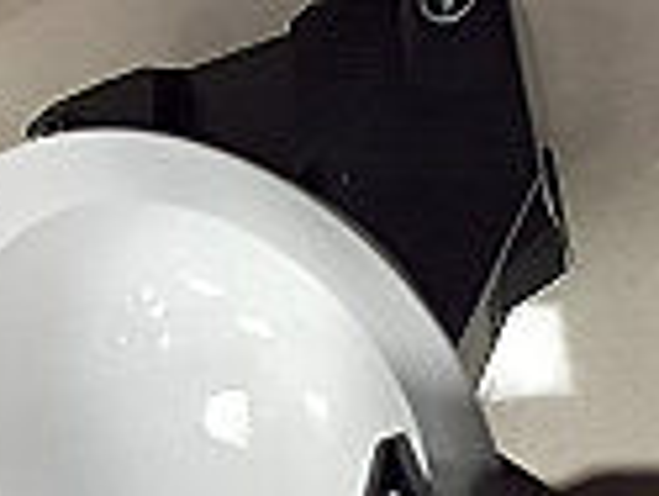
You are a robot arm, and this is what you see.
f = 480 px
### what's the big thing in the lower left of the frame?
A white bowl-like object

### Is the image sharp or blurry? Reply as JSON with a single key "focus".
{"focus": "blurry"}

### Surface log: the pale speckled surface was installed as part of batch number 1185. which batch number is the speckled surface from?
The speckled surface is from batch number 1185.

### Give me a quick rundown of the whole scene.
A glossy white bowl-like object fills the lower left, with bright reflections on its inner surface. Behind it is a dark, angular, flat-looking piece with a circular mark near the top edge of the frame. Both are over a pale speckled surface, with a bright reflection on the right.

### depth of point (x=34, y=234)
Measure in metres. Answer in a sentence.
Judging by eye, point (x=34, y=234) is 0.155 m from the camera.

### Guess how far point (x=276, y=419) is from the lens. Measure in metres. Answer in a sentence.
Point (x=276, y=419) lies at roughly 0.162 m from the camera.

